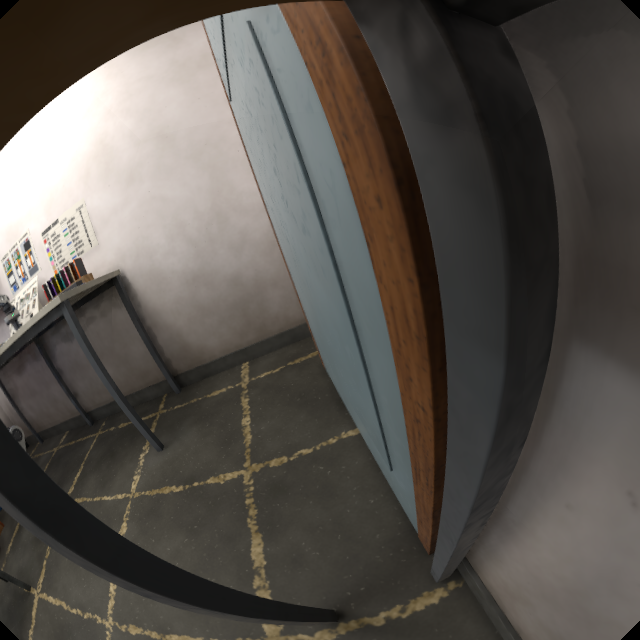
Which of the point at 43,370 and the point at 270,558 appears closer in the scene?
the point at 270,558

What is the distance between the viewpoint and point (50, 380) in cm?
116.8

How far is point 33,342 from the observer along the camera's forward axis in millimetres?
1054

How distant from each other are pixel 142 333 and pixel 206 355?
1.308 feet

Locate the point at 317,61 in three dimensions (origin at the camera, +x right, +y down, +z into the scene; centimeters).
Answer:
(-0.2, -16.1, 10.9)

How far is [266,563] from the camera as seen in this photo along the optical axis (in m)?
0.465

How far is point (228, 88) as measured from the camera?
545mm

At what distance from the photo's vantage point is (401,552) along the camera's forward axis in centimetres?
42.0

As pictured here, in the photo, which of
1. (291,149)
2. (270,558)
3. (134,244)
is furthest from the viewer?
(134,244)

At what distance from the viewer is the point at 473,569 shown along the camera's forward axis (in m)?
0.272

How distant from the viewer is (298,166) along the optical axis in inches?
9.69

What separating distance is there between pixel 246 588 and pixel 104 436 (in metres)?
1.389

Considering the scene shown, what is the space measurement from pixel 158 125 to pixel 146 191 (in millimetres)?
374

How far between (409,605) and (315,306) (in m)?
0.713

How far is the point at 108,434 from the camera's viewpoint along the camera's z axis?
3.824 feet

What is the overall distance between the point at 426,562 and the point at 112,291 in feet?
5.739

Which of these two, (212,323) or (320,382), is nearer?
(320,382)

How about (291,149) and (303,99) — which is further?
(291,149)

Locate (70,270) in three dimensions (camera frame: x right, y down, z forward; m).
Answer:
(-1.238, -0.246, 0.882)

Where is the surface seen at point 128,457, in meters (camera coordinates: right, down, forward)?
(-0.954, 0.685, 0.951)

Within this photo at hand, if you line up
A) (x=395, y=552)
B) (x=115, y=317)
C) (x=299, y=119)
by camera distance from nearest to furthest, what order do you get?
(x=299, y=119) → (x=395, y=552) → (x=115, y=317)

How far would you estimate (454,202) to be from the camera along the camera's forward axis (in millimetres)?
64

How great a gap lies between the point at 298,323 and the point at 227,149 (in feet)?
3.400
